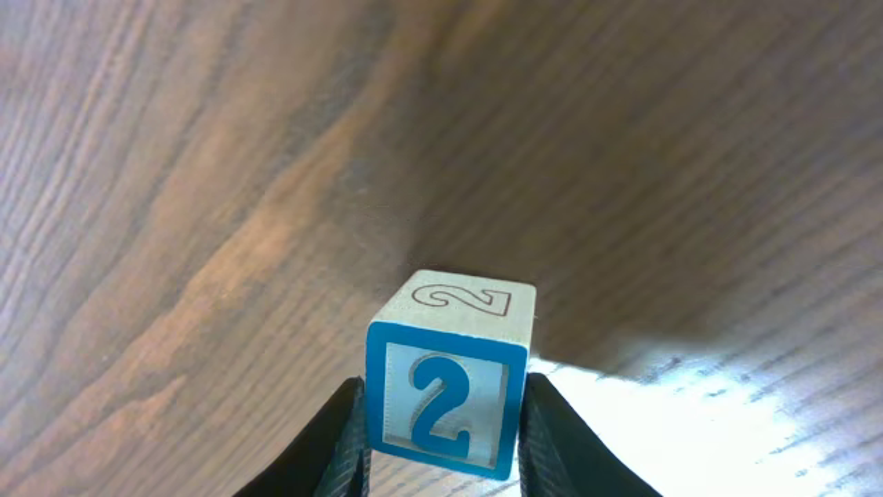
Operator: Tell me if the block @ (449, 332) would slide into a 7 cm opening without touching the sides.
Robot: yes
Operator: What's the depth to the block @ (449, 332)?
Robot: The camera is 7.8 cm from the block @ (449, 332).
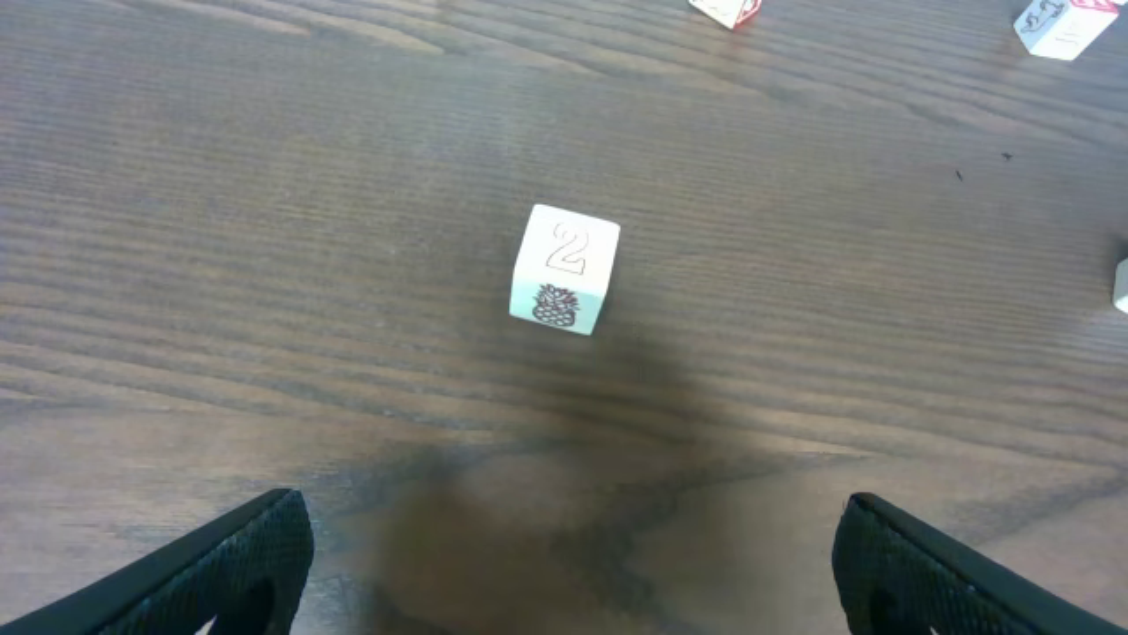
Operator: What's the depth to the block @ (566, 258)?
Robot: The camera is 18.2 cm from the block @ (566, 258).
